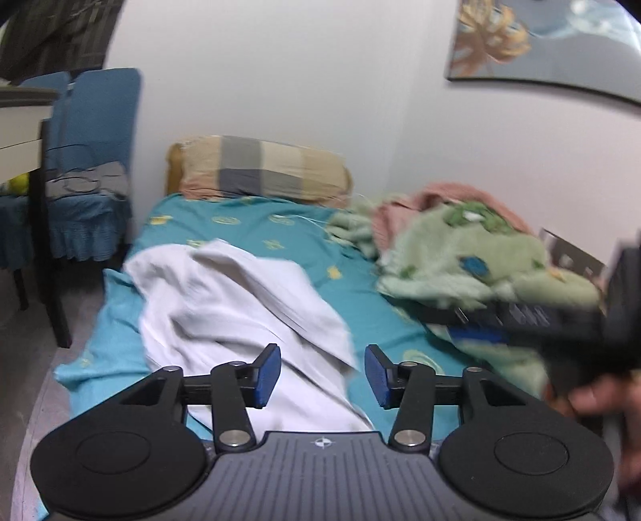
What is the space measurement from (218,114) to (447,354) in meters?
1.25

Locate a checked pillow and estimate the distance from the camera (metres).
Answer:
(261, 170), 1.053 metres

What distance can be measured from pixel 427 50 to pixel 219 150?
1.18 m

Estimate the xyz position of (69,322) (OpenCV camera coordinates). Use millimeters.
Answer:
(-904, 154, 767)

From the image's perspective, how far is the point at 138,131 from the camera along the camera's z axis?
1.01m

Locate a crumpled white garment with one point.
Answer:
(240,309)

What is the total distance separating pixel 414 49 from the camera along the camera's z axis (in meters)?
1.20

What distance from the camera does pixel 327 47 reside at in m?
1.10

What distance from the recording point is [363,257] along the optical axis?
847mm

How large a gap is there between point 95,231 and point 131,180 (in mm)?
428

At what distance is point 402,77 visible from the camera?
4.179 feet

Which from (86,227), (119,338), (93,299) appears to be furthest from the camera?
(93,299)

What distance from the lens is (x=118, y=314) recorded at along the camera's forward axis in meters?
0.36

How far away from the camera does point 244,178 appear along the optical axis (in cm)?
101.4

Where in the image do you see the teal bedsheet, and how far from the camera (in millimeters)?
(257, 225), 822 millimeters

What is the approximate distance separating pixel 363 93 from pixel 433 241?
1064 millimetres

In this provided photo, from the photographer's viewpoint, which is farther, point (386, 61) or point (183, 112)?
point (386, 61)

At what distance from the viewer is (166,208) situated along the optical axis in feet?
2.72

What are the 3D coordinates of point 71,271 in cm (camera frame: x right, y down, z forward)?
(-114.1, -3.6, 99.4)

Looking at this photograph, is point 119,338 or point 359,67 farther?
point 359,67
